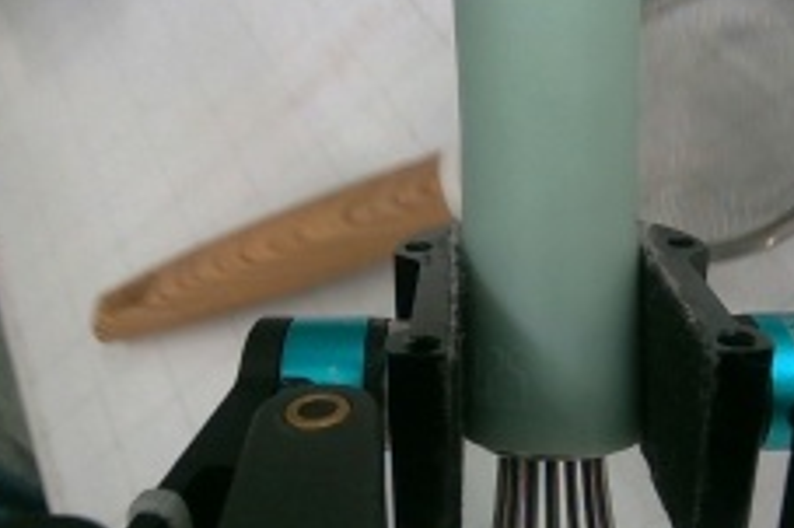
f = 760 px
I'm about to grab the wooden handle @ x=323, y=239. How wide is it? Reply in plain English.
My estimate is 0.7in.
